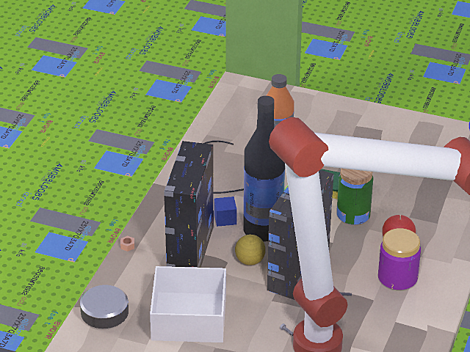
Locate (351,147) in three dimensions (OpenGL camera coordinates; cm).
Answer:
(17.8, 4.4, -225.0)

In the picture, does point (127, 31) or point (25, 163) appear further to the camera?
point (127, 31)

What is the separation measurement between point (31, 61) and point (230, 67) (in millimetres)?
722

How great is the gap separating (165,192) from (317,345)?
376mm

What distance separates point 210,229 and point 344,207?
0.259 m

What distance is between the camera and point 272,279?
2.652m

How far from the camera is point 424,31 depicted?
16.155 ft

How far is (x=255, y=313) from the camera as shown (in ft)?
8.630

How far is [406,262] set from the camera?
2631 mm

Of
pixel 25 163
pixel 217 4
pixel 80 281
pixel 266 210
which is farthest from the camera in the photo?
pixel 217 4

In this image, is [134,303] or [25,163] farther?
[25,163]

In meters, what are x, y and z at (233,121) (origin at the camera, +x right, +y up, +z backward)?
(-0.004, 0.115, -3.082)

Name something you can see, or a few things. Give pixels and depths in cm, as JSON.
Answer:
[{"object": "bottle", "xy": [261, 173], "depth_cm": 268.2}]

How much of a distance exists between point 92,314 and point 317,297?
0.408 m

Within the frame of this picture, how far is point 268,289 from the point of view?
8.768ft

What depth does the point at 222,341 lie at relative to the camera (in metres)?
2.571

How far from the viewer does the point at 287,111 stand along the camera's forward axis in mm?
2894

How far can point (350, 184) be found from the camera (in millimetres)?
2762
